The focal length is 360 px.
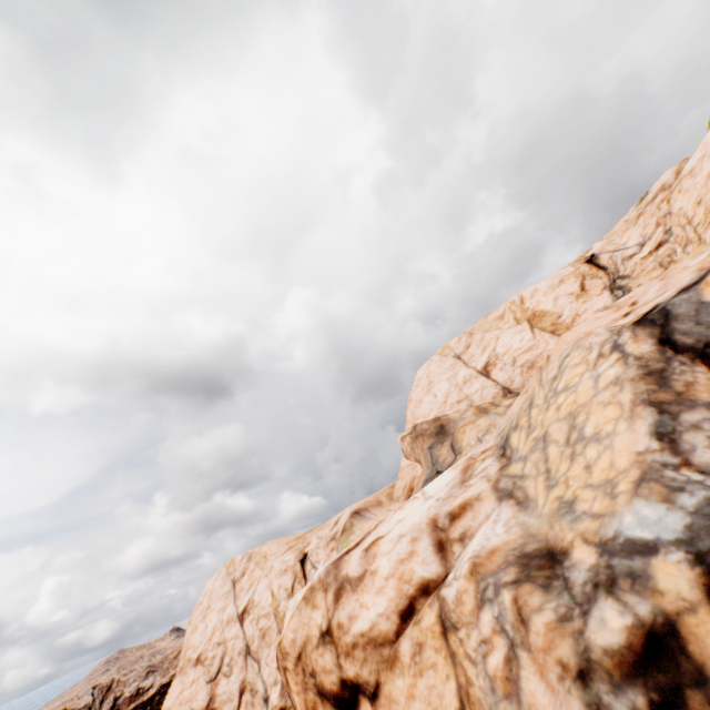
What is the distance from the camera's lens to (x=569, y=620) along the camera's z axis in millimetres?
8062

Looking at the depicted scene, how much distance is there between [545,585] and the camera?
8883 millimetres

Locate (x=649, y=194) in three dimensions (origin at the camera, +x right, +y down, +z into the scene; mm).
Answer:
(21494, -11698, 25906)

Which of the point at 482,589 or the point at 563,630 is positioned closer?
the point at 563,630

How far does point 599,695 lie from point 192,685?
49.2 meters

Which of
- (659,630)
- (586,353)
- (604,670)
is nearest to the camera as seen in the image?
(659,630)

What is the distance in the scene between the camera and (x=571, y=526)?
30.5 feet

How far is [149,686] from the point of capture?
7444 cm

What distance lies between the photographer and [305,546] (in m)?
36.8

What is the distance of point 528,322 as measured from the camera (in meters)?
32.2

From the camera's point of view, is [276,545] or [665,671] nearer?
[665,671]

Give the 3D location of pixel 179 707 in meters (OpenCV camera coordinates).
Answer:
(-18.90, 37.86, 38.16)

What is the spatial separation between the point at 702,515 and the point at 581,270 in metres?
26.2

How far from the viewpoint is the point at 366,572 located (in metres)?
13.1

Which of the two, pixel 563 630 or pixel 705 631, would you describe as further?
pixel 563 630

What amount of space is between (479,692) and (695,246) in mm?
20900

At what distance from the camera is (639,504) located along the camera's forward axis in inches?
316

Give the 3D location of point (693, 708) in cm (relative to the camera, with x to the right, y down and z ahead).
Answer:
(599, 625, 628)

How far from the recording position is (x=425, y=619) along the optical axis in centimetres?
1080

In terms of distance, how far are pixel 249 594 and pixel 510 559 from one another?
139 ft

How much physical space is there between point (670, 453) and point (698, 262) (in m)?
8.73

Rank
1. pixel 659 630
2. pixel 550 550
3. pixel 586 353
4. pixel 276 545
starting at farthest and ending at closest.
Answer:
1. pixel 276 545
2. pixel 586 353
3. pixel 550 550
4. pixel 659 630

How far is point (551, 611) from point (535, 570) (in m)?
1.01
